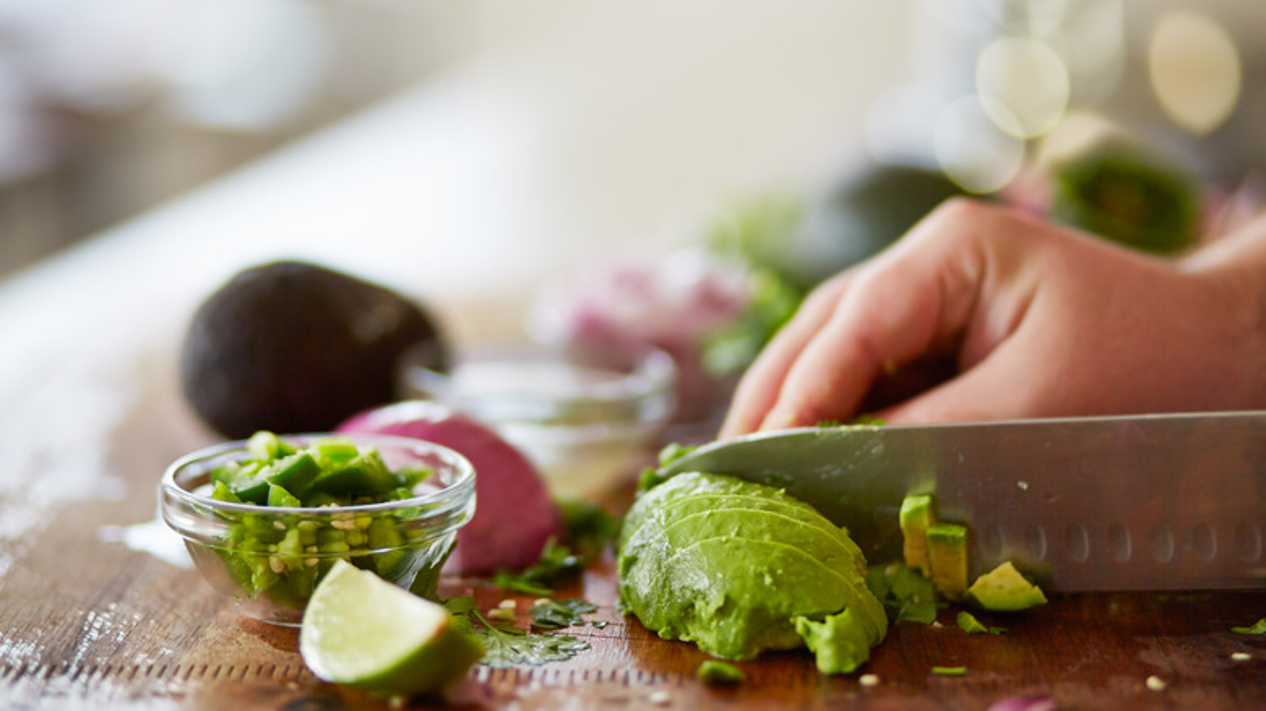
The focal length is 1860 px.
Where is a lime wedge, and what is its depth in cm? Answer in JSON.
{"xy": [382, 637], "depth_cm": 42.5}
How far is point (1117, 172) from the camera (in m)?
0.836
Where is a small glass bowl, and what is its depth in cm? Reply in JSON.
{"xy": [318, 534], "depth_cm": 45.0}
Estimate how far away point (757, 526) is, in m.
0.459
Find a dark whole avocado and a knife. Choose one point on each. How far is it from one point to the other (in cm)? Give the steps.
Dark whole avocado: at (301, 349), depth ≈ 63.2 cm
Knife: at (1039, 494), depth ≈ 48.6 cm
Difference in the image plane ≈ 22.3 cm
Depth difference = 63.2 - 48.6 = 14.6 cm
Total distance = √(difference in the image plane² + depth difference²) = √(22.3² + 14.6²) = 26.7 cm
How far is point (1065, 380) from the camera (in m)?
0.509
